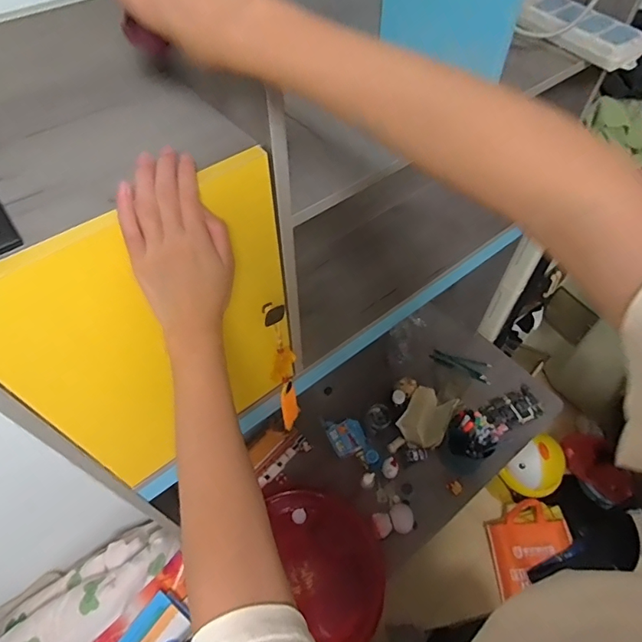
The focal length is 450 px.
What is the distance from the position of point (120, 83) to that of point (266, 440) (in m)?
0.902

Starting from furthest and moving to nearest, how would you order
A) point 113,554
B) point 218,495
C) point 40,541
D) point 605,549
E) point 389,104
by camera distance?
point 40,541 > point 605,549 > point 113,554 > point 218,495 > point 389,104

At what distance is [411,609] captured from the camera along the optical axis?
164.5 centimetres

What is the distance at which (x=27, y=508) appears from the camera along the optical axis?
1806mm

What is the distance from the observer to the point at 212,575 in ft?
0.927

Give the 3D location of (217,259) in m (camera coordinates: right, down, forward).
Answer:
(-0.088, -0.053, 0.384)

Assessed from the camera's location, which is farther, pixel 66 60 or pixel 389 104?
pixel 66 60

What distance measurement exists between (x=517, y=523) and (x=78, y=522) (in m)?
1.789

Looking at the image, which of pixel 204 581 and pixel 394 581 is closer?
pixel 204 581

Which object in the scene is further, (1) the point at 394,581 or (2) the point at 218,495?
(1) the point at 394,581

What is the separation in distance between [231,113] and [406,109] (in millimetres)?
228

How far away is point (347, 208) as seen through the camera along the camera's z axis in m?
0.811

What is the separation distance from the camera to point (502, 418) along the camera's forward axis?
3.960ft

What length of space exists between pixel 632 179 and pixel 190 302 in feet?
1.023

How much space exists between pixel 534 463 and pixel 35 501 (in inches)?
76.42

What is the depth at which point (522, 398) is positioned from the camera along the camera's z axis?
1.254 m

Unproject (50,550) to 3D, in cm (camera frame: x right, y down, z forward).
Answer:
(-109.8, 93.3, 182.3)

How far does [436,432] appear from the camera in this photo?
1116 mm

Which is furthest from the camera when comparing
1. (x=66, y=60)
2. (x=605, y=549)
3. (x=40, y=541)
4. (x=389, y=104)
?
(x=40, y=541)

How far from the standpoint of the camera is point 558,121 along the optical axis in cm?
24.1

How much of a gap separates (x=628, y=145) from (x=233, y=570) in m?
1.055

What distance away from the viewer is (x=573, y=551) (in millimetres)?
1623

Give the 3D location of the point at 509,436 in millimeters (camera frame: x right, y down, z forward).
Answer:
(502, 306, 1192)
